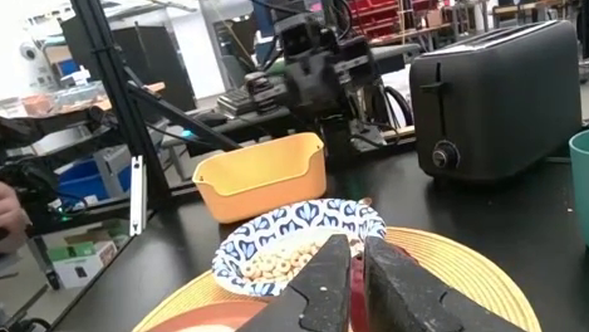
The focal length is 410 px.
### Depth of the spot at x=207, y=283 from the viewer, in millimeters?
476 mm or so.

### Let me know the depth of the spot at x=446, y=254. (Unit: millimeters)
Estimated at 402 mm.

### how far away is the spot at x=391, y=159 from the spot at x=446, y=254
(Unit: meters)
I get 0.342 m.

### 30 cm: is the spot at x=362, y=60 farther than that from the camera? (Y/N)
Y

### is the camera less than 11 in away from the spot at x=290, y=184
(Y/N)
N

